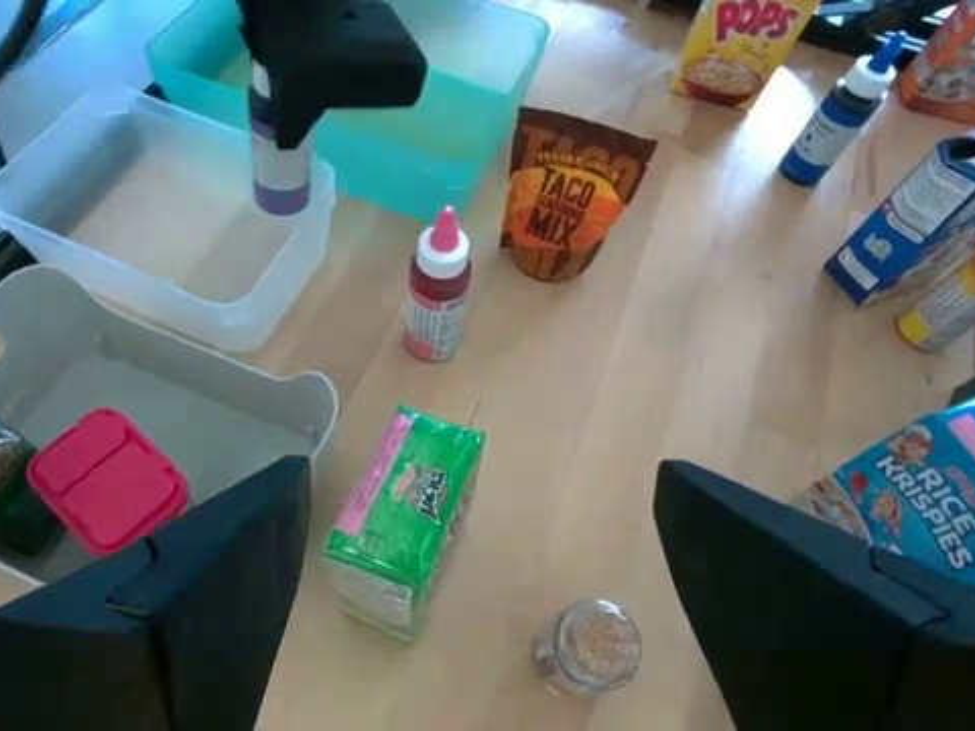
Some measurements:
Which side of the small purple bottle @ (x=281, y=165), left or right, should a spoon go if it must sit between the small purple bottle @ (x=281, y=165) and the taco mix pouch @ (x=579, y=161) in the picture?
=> right
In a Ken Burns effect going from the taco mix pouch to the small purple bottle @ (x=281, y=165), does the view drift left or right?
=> left
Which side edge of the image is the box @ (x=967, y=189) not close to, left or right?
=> left
